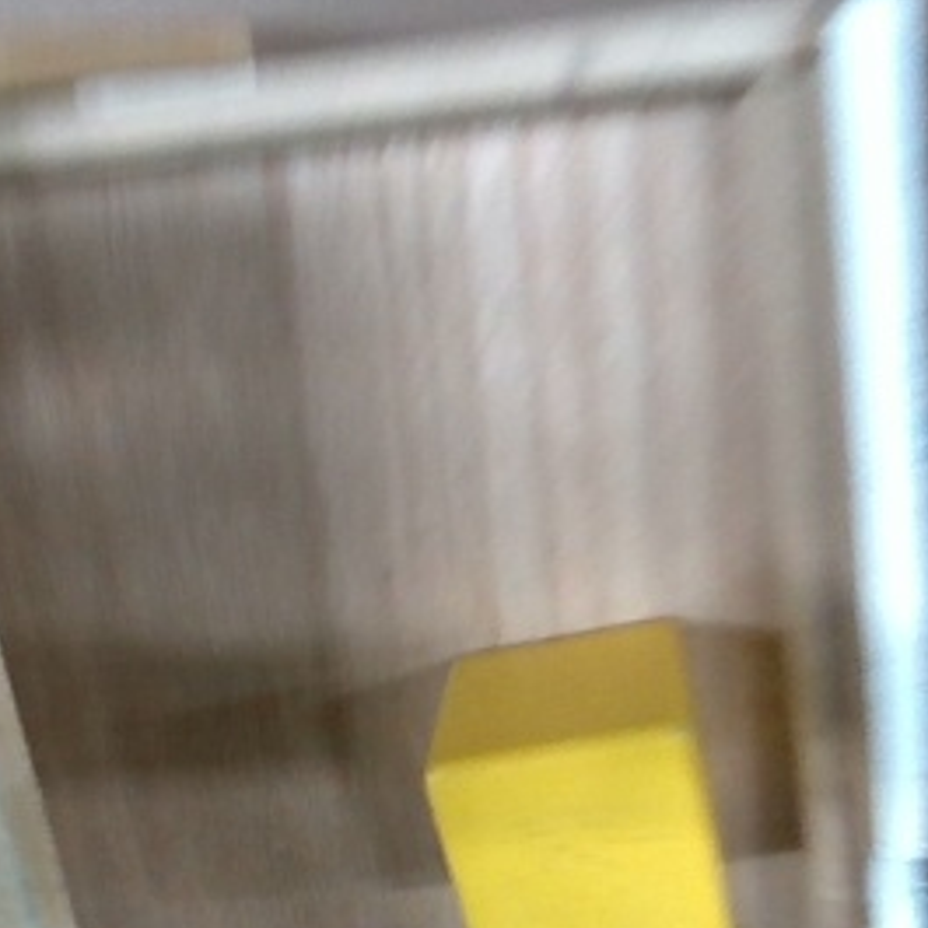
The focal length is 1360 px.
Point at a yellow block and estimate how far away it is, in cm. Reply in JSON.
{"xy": [579, 800], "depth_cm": 24.9}
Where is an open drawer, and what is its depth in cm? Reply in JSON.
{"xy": [449, 337], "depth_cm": 26.6}
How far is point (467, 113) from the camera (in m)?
0.248
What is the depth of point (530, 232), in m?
0.258
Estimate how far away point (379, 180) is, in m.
0.257
